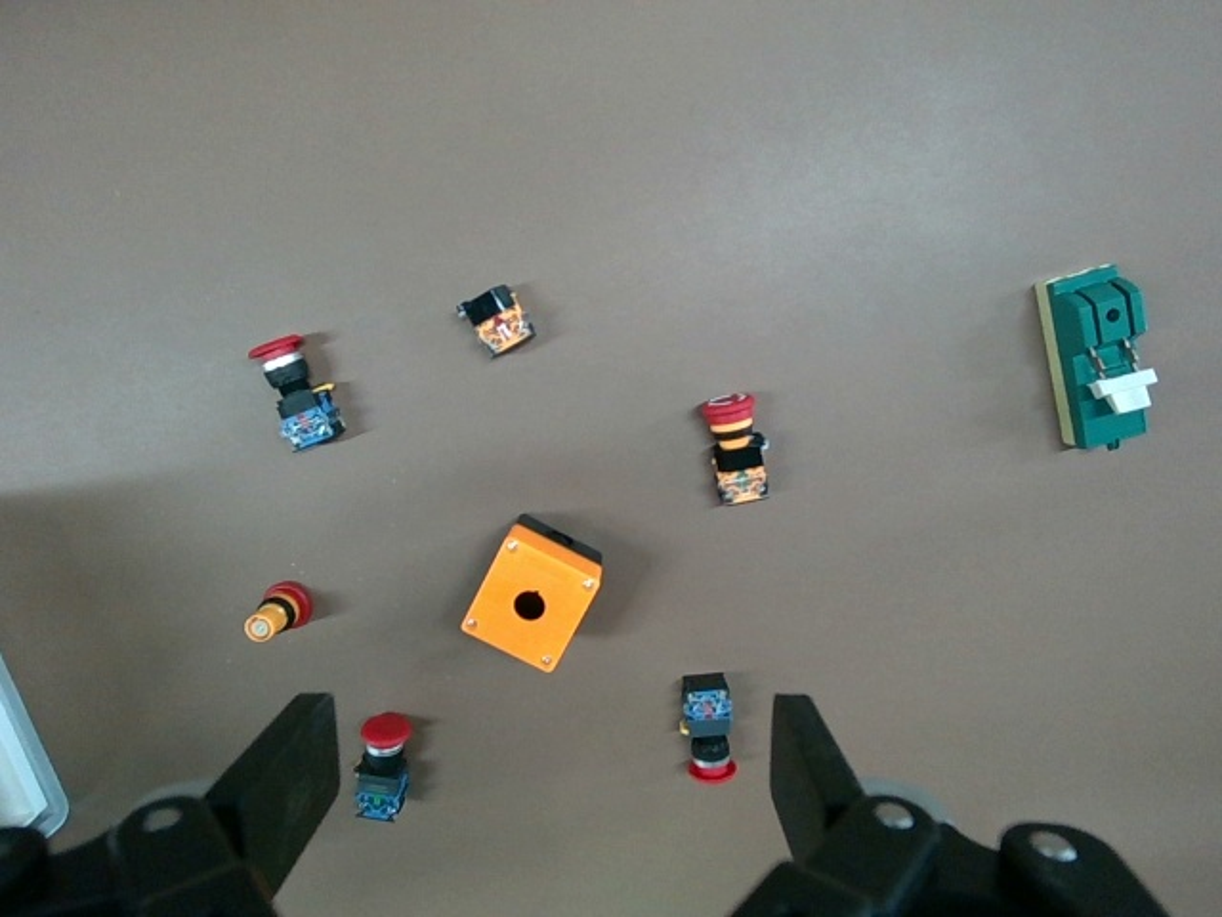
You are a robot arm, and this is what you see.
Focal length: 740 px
Q: What's the minimum gripper opening that fits around the orange cube box located at (x=537, y=593)? Give it in cm.
A: 7.1
Q: Checking: how far is the orange cube box located at (x=537, y=593) from my camera right now? Give it in cm.
A: 51.8
